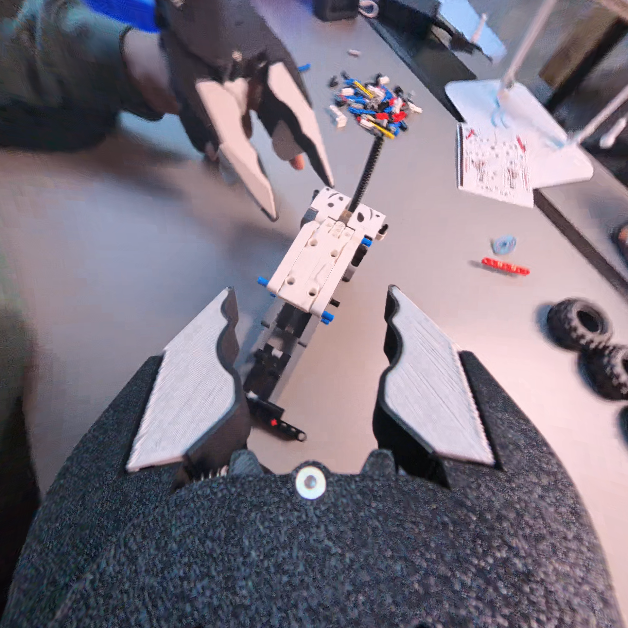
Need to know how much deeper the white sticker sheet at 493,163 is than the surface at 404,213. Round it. 2 inches
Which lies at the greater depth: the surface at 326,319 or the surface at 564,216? The surface at 564,216
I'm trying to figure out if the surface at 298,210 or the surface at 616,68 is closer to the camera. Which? The surface at 298,210
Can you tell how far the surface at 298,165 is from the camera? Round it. 11 inches
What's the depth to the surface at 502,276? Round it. 12 inches
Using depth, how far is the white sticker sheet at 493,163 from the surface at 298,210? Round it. 11 inches
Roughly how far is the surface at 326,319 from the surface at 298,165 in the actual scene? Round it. 7 inches
